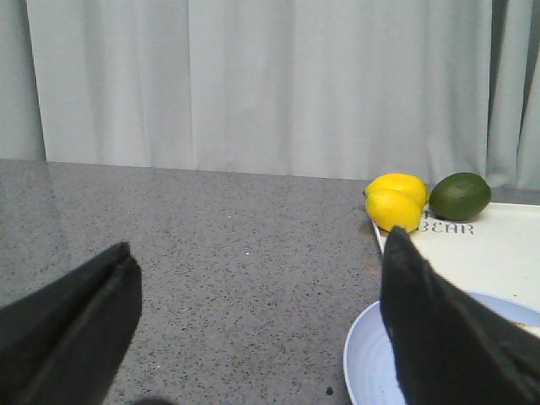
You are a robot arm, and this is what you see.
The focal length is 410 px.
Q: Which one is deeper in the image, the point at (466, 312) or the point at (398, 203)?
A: the point at (398, 203)
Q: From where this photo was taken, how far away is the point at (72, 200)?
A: 25.4 inches
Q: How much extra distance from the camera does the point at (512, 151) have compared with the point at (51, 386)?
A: 25.1 inches
